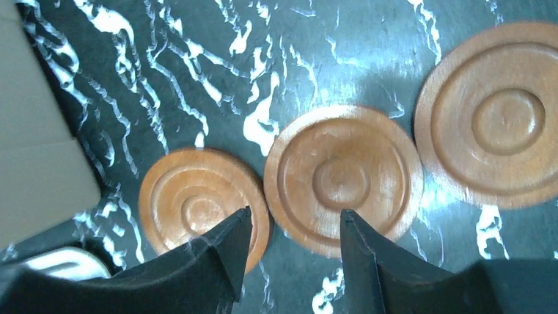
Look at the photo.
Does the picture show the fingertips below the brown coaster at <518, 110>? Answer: Yes.
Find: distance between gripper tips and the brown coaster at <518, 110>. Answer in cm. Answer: Estimated at 15.1 centimetres.
